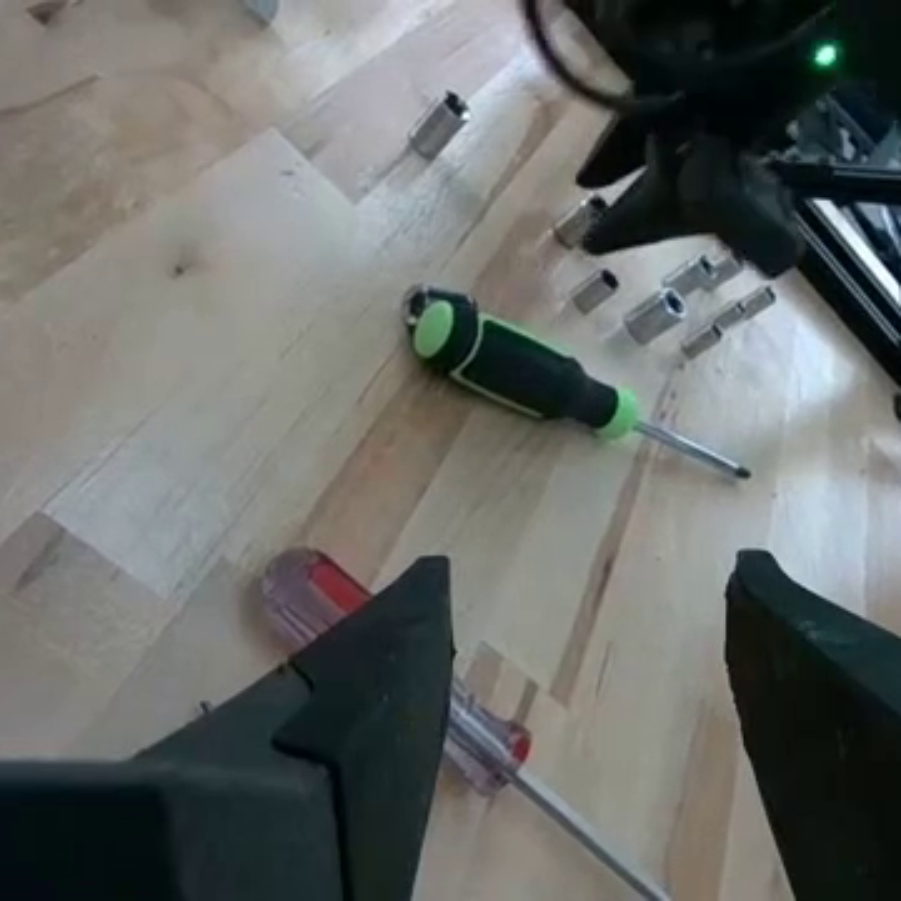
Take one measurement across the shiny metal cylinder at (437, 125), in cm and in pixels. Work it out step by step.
Actual span ~ 3.1 cm
Opposite edges: (414, 149), (462, 101)
Apparent span = sqrt((462 - 414)**2 + (149 - 101)**2) = 68 px
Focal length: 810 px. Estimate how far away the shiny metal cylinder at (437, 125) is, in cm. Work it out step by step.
Depth = focal length * actual span / apparent span = 810 * 3.1 / 68 = 36.9 cm
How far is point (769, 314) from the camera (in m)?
0.559
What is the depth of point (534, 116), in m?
0.462
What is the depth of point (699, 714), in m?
0.338
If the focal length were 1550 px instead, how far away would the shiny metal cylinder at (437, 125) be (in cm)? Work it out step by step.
Depth = focal length * actual span / apparent span = 1550 * 3.1 / 68 = 70.7 cm
